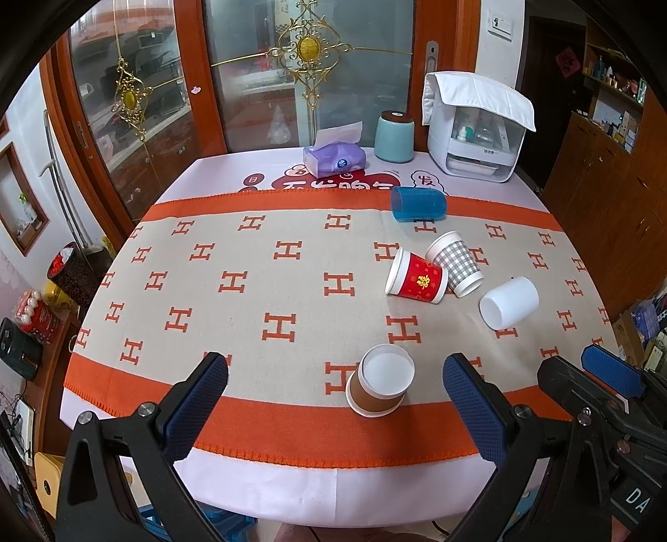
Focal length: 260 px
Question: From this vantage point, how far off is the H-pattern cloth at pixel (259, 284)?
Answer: 15.6 inches

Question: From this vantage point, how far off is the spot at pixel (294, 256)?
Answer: 16.9 inches

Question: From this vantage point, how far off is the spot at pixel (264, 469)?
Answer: 9.1 inches

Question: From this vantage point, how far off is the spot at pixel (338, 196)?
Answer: 21.2 inches

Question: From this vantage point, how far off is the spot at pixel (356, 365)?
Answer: 12.4 inches

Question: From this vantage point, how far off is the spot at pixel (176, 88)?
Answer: 33.0 inches

